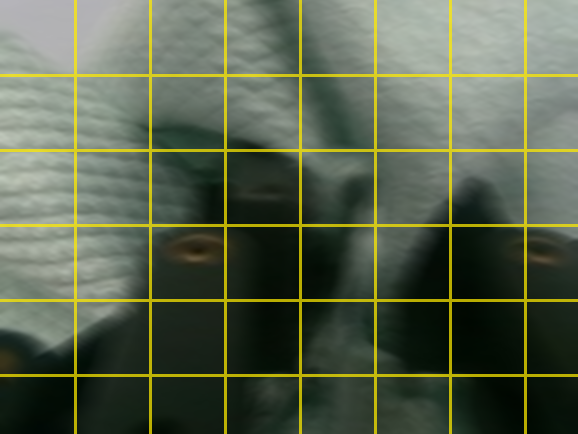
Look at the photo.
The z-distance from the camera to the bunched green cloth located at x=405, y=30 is 7.5 cm.
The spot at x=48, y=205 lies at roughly 9.8 cm from the camera.
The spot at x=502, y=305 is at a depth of 7.0 cm.
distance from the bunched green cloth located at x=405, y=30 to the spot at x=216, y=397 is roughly 4.7 cm
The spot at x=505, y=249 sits 7.5 cm from the camera.
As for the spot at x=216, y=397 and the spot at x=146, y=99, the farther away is the spot at x=146, y=99.
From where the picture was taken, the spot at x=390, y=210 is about 7.8 cm away.
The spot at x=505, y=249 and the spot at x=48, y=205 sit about 6.6 cm from each other.
